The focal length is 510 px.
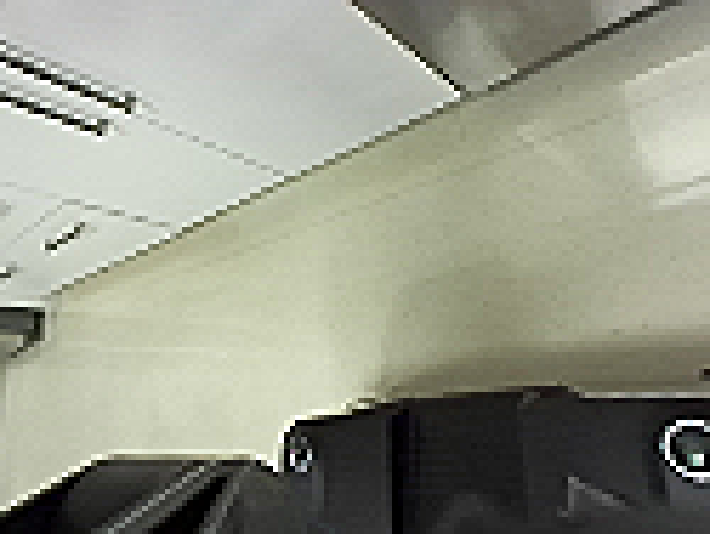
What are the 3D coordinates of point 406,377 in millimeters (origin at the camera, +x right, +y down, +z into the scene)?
(103, 226, 1055)

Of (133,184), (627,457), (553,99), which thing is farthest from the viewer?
(133,184)

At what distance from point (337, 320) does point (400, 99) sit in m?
0.52

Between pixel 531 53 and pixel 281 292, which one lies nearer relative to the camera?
pixel 531 53

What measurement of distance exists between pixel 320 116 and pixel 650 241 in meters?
0.61

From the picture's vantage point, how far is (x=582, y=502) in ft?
1.80

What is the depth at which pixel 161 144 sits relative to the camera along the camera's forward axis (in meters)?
1.06

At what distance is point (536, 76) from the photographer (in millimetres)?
987

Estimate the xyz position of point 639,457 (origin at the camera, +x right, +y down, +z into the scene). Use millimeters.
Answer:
(286, 193, 534)

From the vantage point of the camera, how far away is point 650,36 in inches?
34.15

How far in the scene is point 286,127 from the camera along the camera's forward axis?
1029mm

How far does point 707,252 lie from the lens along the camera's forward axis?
0.78m

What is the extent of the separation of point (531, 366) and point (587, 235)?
9.49 inches

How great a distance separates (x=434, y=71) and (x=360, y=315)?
1.759 ft

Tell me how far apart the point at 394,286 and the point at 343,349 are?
0.19m

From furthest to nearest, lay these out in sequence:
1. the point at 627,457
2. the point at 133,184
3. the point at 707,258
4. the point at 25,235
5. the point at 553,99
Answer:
1. the point at 25,235
2. the point at 133,184
3. the point at 553,99
4. the point at 707,258
5. the point at 627,457

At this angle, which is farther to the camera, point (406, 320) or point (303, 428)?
point (406, 320)

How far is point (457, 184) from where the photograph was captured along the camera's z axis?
1058 millimetres

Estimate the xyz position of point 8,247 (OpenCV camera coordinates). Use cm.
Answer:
(-113.9, -6.5, 163.4)

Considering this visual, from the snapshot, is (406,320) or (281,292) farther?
(281,292)

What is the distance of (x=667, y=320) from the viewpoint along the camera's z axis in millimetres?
792

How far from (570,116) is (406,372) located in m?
0.57

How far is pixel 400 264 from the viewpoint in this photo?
1117 mm
